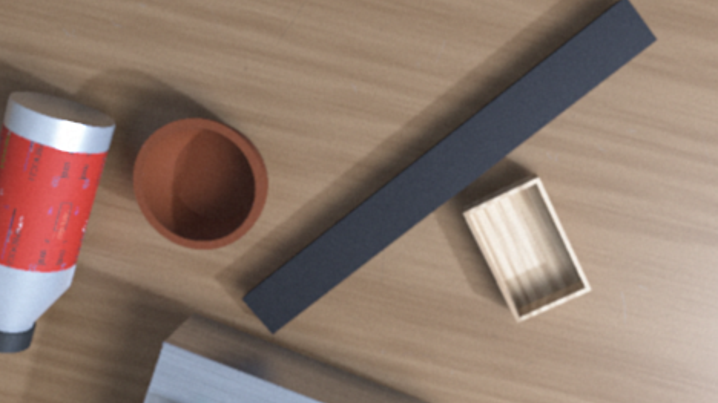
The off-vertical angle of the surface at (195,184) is 90°.
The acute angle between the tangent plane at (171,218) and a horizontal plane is 80°.
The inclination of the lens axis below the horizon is 77°.
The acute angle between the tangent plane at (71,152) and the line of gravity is 45°.
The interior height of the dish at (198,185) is 2.9 cm.
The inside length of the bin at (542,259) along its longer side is 6.9 cm.
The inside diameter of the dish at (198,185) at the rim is 6.5 cm.
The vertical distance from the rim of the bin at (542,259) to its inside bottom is 1.5 cm.
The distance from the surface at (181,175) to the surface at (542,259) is 22.1 cm.
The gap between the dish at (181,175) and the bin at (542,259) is 11.2 cm.
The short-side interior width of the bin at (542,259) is 4.2 cm.
